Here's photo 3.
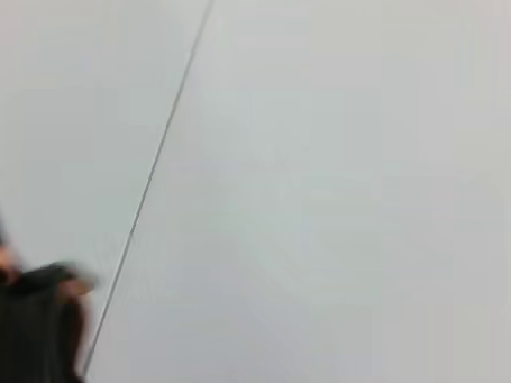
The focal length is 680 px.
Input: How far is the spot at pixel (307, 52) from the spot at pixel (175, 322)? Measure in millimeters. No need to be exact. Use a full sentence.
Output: The distance from the spot at pixel (307, 52) to the spot at pixel (175, 322) is 294 millimetres.
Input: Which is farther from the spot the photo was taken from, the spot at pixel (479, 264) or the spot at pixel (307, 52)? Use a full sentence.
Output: Ranking the spot at pixel (479, 264) and the spot at pixel (307, 52) by depth, the farther comes out as the spot at pixel (307, 52).
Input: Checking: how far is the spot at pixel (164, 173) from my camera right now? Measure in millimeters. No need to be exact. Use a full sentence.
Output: Looking through the camera, the spot at pixel (164, 173) is about 675 millimetres away.
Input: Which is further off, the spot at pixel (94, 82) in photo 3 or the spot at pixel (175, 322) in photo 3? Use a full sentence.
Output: Of the two, the spot at pixel (94, 82) in photo 3 and the spot at pixel (175, 322) in photo 3, the farther is the spot at pixel (94, 82) in photo 3.
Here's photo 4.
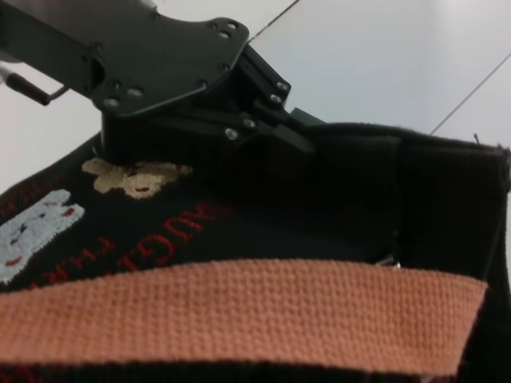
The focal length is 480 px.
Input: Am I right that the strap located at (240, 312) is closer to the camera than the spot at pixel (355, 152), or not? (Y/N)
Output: Y
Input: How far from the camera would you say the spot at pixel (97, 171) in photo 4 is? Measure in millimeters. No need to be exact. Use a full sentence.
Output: The camera depth at the spot at pixel (97, 171) in photo 4 is 183 millimetres.
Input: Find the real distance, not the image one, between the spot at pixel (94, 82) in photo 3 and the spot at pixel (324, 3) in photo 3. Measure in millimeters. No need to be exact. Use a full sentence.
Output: A string stretched from the spot at pixel (94, 82) in photo 3 to the spot at pixel (324, 3) in photo 3 would measure 256 millimetres.
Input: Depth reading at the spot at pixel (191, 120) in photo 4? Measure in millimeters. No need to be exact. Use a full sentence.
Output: From where the picture was taken, the spot at pixel (191, 120) in photo 4 is about 174 millimetres away.
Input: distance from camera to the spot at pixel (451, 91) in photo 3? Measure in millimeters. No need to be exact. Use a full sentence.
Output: The camera is separated from the spot at pixel (451, 91) in photo 3 by 619 millimetres.
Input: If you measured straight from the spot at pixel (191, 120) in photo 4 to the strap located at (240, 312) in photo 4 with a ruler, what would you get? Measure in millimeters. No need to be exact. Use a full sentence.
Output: distance from the spot at pixel (191, 120) in photo 4 to the strap located at (240, 312) in photo 4 is roughly 93 millimetres
